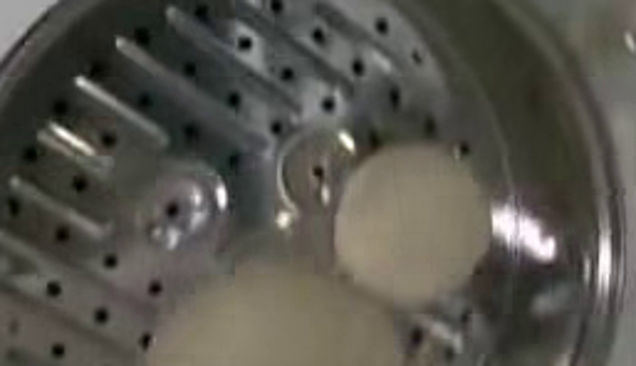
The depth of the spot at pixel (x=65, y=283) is 352 mm.
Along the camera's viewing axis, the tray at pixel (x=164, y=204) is 366 mm out.
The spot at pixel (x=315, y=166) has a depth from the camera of 394 mm.
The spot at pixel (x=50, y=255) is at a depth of 347 mm.
